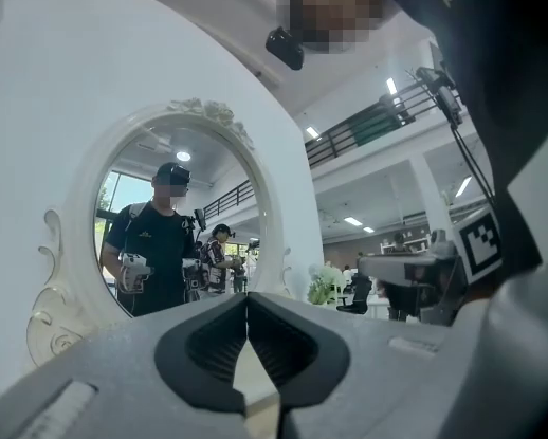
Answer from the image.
Input: Give me the depth of point 318,159. Reply in plain English.
Output: Somewhere near 137.2 in.
Input: how much deeper in the frame is point 262,67 than point 193,116
Reply in plain English.
Output: 115.1 in.
Input: Compute the depth of point 385,162 in camera coordinates. Reply in plain English.
Output: About 98.0 in.
